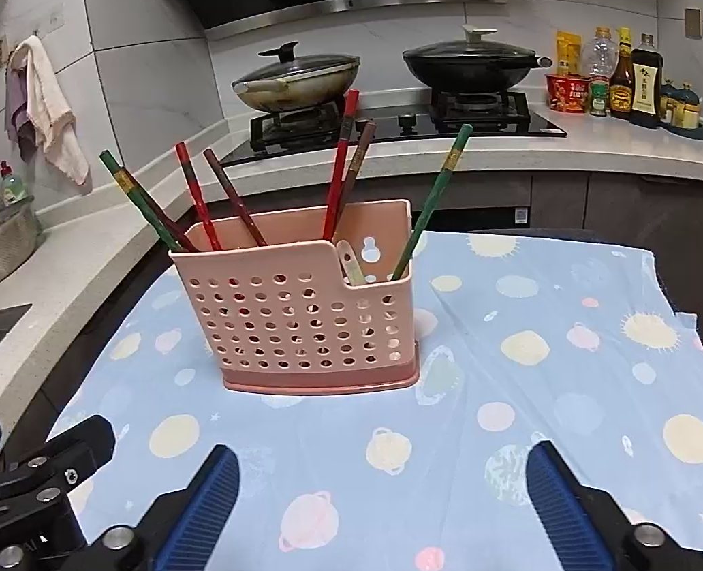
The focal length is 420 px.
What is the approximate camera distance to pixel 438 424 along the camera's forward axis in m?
0.313

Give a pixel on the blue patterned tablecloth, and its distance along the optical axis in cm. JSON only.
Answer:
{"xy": [516, 400], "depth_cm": 31.8}

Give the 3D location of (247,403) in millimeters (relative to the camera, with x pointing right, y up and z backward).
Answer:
(-95, -105, -364)

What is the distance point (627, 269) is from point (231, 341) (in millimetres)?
460

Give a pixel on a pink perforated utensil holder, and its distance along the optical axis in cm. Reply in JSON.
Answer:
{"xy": [306, 319], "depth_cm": 32.3}

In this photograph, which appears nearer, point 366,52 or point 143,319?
point 143,319

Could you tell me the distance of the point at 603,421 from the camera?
0.283 meters

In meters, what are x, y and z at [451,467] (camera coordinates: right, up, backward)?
(0.072, -0.130, -0.277)

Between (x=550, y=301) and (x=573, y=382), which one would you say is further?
(x=550, y=301)

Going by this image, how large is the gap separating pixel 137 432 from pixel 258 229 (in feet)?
0.734

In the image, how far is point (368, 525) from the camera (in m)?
0.250

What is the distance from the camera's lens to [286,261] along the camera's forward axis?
0.966 ft

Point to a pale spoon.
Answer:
(350,264)

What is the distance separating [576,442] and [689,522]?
11.5 cm

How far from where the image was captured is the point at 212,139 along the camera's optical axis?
1.186 m

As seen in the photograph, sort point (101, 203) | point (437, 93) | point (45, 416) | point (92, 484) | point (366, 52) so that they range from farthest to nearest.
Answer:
1. point (366, 52)
2. point (437, 93)
3. point (101, 203)
4. point (45, 416)
5. point (92, 484)

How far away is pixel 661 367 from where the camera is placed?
31.3 centimetres

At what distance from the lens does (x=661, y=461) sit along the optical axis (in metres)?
0.237

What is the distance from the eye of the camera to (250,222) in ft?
1.129

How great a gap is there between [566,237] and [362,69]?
36.59 inches
